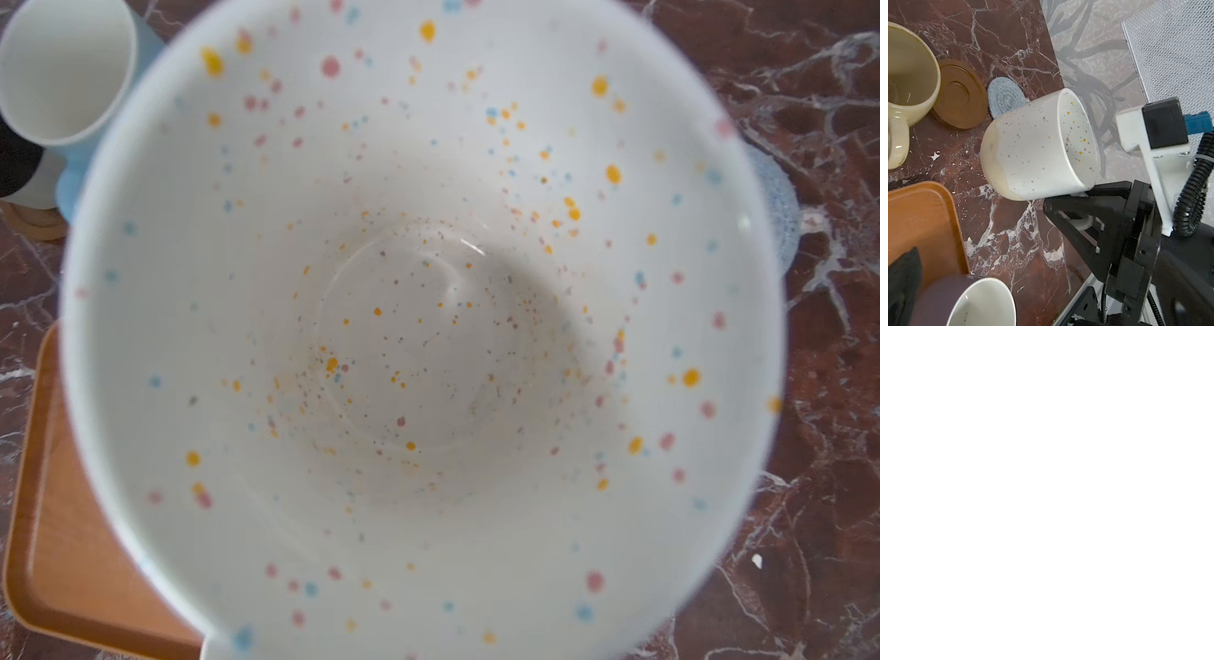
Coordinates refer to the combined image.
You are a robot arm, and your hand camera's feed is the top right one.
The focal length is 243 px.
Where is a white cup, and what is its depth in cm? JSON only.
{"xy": [1036, 148], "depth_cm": 19.8}
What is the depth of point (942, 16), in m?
0.41
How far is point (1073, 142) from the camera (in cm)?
26.9
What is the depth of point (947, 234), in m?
0.32
